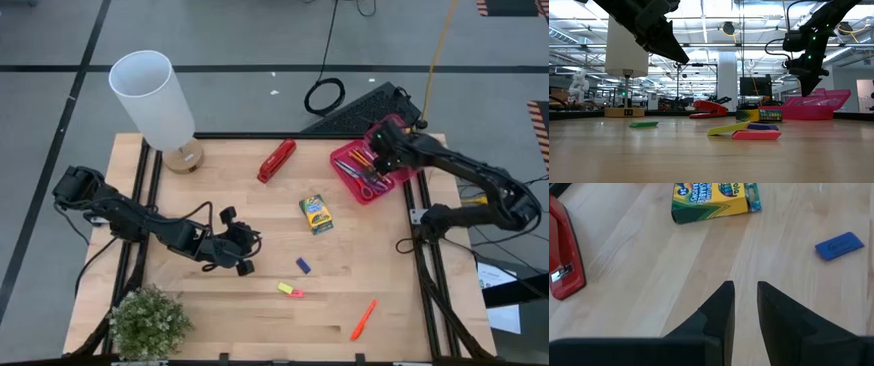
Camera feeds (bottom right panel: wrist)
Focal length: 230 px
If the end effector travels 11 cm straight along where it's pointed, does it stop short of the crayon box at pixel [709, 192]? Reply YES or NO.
YES
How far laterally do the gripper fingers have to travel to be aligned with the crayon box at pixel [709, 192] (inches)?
left: 1.3
